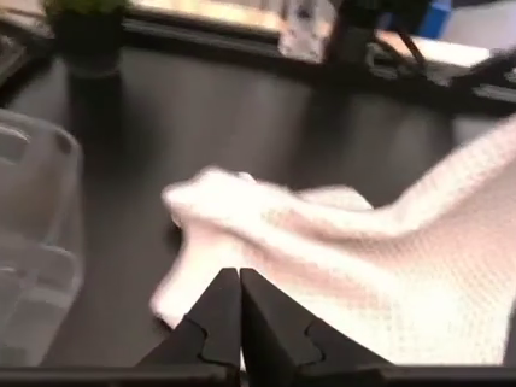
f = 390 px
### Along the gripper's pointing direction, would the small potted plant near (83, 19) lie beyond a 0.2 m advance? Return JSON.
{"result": true}

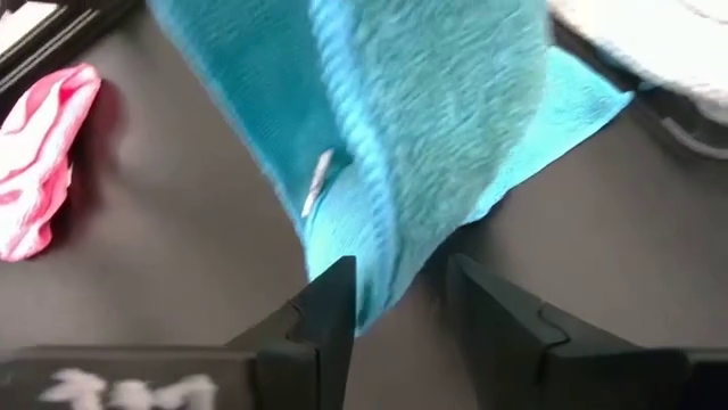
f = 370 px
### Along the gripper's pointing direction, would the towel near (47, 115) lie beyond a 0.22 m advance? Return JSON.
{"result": true}

